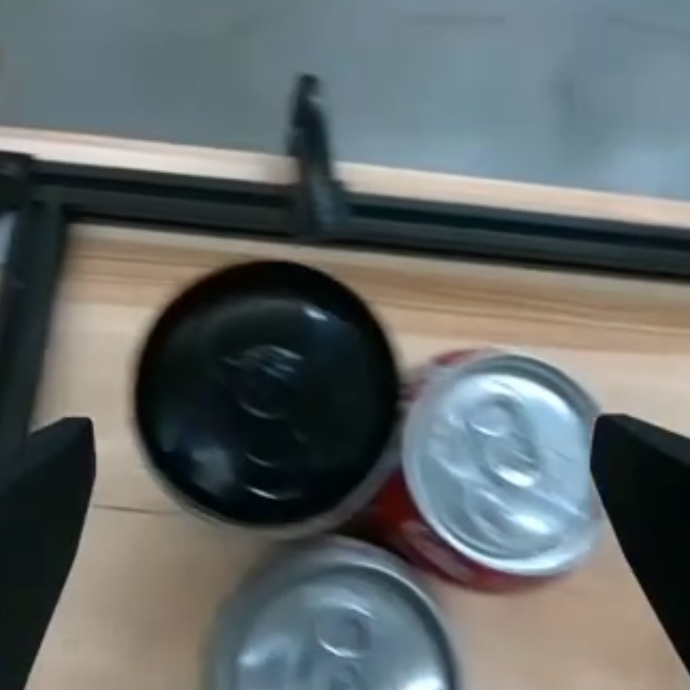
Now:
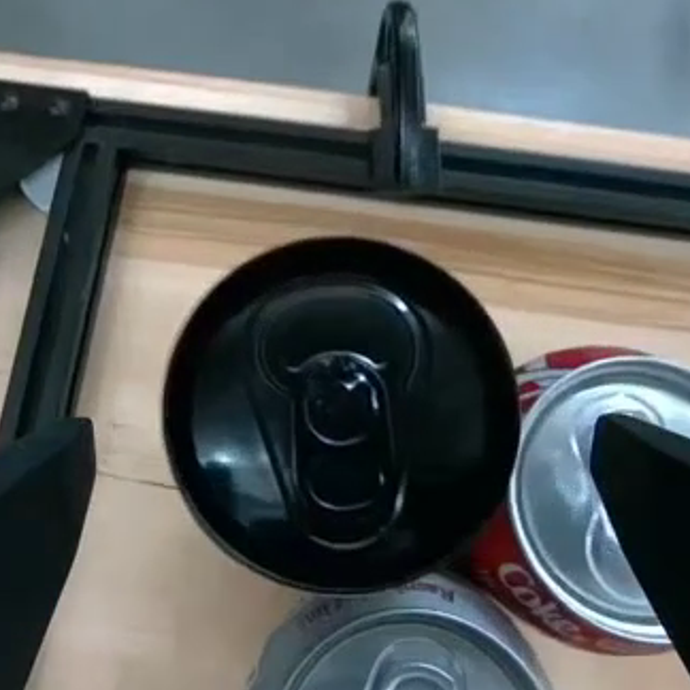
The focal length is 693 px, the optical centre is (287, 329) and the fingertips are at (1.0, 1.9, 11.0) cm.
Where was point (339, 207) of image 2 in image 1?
[261, 251]
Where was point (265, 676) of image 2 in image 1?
[219, 634]
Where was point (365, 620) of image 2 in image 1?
[300, 574]
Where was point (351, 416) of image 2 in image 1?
[278, 396]
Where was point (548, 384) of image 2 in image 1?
[436, 377]
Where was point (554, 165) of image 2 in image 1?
[451, 211]
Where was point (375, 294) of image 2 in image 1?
[295, 305]
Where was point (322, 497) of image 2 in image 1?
[257, 456]
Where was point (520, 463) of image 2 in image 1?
[411, 436]
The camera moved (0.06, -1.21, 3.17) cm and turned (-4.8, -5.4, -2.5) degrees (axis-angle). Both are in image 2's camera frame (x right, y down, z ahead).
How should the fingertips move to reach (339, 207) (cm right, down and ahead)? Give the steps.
Match in image 1: (261, 251)
Lens distortion: small
With the camera's turn undone = (261, 251) rotated by (4.8, 5.4, 2.5) degrees = (331, 192)
Shift in y = 192 - 207 = -15 px
Pixels from centre = 192 - 329 = -137 px
Depth = (focal length × move down - pixels from centre × move ahead) / shift = (693 × (-1.21) - (-137) × 3.17) / (-15) = (-838.53 - (-434.29)) / (-15) = -404.24 / (-15) = 26.9 cm
Right of the camera = (x - centre x) × depth / focal length = (339 - 287) × 26.9 / 693 = 2.0 cm
Down from the camera = (y - centre y) × depth / focal length = (207 - 329) × 26.9 / 693 = -4.7 cm
Offset = (right, down, depth) - fingertips = (2.0, -4.7, 26.9) - (1.0, 1.9, 11.0) = (1.0, -6.6, 15.9) cm
Between the fingers? no
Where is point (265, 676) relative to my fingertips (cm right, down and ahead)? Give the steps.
Match in image 1: (219, 634)
Lens distortion: small
With the camera's turn undone = (219, 634) rotated by (4.8, 5.4, 2.5) degrees = (274, 564)
Shift in y = 564 - 676 = -112 px
Pixels from centre = 564 - 329 = 235 px
Depth = (focal length × move down - pixels from centre × move ahead) / shift = (693 × (-1.21) - 235 × 3.17) / (-112) = (-838.53 - 744.95) / (-112) = -1583.48 / (-112) = 14.1 cm
Right of the camera = (x - centre x) × depth / focal length = (265 - 287) × 14.1 / 693 = -0.4 cm
Down from the camera = (y - centre y) × depth / focal length = (676 - 329) × 14.1 / 693 = 7.1 cm
Offset = (right, down, depth) - fingertips = (-0.4, 7.1, 14.1) - (1.0, 1.9, 11.0) = (-1.4, 5.2, 3.1) cm
Between the fingers? no
